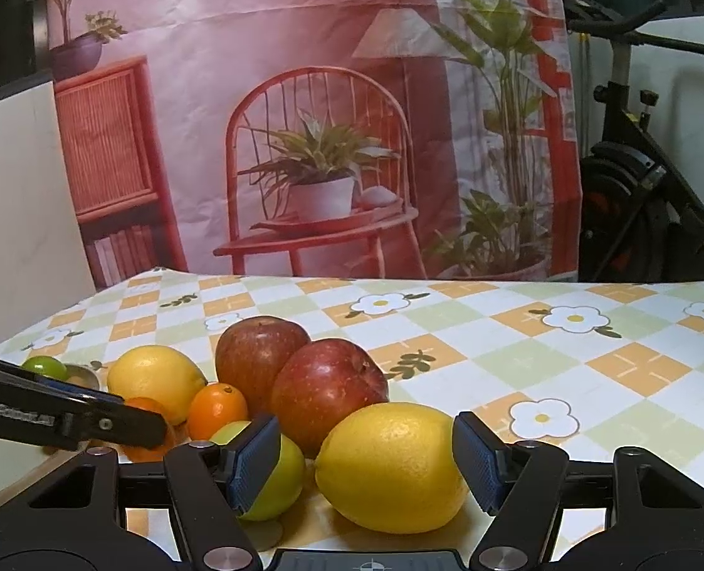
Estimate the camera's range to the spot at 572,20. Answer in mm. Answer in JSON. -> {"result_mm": 922}
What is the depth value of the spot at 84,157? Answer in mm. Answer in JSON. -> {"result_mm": 810}
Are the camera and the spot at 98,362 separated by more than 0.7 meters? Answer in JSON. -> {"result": false}
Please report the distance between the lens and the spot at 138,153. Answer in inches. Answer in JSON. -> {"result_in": 33.3}
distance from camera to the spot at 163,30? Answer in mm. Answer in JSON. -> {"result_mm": 791}
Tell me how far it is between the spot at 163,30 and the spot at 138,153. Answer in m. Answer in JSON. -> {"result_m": 0.262}
